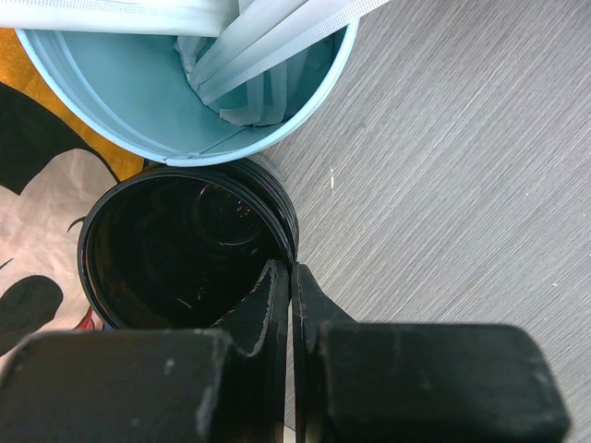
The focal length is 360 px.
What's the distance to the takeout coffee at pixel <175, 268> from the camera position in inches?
7.8
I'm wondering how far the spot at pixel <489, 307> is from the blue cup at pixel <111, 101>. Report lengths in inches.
12.3
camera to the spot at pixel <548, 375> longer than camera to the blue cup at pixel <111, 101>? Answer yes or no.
no
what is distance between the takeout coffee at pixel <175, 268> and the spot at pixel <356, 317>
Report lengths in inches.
6.9
